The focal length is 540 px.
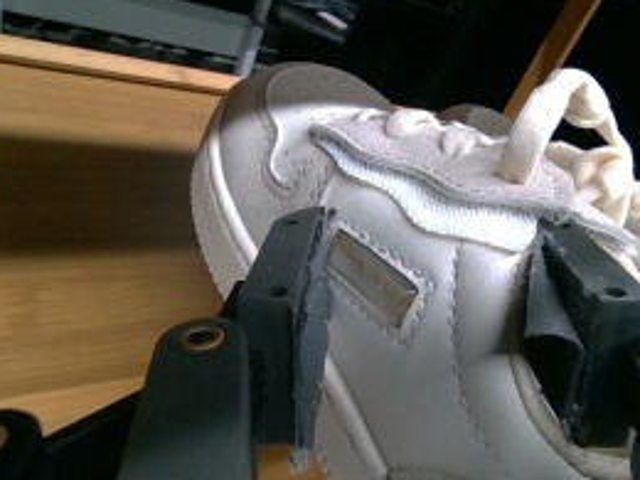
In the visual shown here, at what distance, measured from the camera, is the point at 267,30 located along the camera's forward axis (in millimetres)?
2026

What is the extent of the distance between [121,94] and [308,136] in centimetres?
18.4

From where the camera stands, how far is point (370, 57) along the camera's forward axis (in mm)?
1558

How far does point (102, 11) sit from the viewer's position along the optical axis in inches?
69.05

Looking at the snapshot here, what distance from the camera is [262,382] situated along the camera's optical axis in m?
0.08

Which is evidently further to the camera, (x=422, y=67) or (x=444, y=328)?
(x=422, y=67)

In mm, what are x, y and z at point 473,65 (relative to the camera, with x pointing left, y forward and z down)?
(-447, 1498, -507)

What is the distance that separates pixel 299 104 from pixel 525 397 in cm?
9.8

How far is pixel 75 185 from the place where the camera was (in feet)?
0.71

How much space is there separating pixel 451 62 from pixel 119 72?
1.35 m

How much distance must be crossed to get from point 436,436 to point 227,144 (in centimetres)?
9.1

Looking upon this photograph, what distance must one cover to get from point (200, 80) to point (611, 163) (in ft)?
0.83

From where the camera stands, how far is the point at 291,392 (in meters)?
0.08

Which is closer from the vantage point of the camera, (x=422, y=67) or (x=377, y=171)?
(x=377, y=171)

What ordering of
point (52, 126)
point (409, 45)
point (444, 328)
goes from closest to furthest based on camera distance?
1. point (444, 328)
2. point (52, 126)
3. point (409, 45)

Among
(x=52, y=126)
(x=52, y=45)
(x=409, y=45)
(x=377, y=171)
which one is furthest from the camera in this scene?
(x=409, y=45)

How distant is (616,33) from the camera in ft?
3.58

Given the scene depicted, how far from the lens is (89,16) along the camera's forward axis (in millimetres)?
1755

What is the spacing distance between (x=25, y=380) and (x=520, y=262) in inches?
5.14

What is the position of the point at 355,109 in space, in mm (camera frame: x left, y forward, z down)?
(-10, 151, -37)

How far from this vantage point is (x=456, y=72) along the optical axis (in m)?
1.50

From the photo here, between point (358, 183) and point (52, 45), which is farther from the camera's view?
point (52, 45)

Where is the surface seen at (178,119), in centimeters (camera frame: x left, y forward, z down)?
(7.2, 28.4, -6.3)
